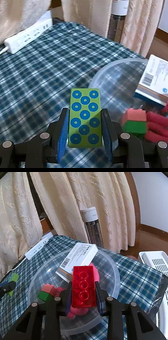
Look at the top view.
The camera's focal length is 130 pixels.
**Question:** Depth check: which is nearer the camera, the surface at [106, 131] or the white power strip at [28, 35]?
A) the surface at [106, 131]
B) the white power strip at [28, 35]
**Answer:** A)

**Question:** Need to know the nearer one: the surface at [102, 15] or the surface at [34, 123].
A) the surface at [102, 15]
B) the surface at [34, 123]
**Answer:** B)

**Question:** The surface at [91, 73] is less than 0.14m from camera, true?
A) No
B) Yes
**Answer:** A)

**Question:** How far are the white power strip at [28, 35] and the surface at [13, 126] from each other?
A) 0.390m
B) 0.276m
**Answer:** B)

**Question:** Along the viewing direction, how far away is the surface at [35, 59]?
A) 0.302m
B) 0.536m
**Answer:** A)

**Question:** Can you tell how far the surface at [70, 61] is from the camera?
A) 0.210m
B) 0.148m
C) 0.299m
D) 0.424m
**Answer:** C)

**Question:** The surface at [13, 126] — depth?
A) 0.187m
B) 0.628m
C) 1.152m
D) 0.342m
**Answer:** A)

